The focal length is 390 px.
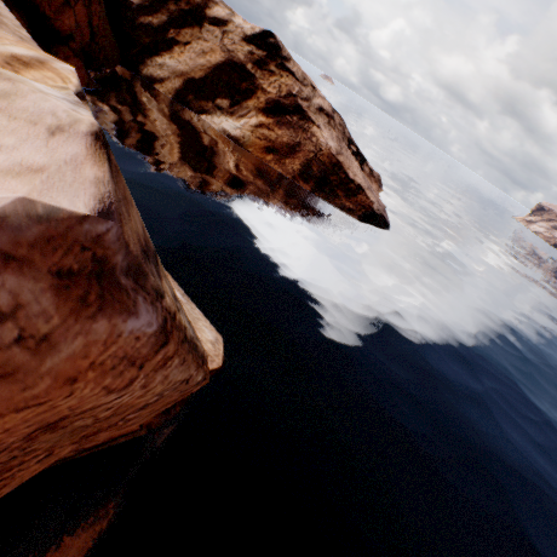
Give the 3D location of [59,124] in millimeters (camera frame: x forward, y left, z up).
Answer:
(4721, 2551, 1844)

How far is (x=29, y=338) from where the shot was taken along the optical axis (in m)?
4.20

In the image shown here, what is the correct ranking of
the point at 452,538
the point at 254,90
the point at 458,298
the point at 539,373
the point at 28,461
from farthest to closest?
the point at 254,90 > the point at 458,298 > the point at 539,373 > the point at 452,538 > the point at 28,461

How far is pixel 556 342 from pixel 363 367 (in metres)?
31.6

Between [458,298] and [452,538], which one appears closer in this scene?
[452,538]

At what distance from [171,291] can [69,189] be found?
2923mm

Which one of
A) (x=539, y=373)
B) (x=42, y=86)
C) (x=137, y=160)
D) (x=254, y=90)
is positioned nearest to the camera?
(x=42, y=86)

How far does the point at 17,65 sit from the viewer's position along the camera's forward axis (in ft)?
23.7

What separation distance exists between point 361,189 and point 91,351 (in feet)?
111

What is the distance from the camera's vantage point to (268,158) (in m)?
35.4

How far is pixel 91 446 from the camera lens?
24.9ft

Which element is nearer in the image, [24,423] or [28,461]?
[24,423]

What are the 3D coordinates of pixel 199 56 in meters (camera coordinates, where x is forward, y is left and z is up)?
(35.73, 7.32, 20.95)

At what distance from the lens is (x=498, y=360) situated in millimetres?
26740

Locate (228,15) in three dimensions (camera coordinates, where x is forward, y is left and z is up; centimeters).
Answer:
(3591, 472, 2532)

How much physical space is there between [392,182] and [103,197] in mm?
64901

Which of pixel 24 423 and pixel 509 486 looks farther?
pixel 509 486

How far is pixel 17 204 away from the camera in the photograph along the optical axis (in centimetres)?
388

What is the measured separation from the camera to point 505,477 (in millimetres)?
16979

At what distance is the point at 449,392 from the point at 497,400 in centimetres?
435

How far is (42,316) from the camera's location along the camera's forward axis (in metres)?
4.20

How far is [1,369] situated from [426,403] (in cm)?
1808

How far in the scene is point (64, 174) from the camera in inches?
171
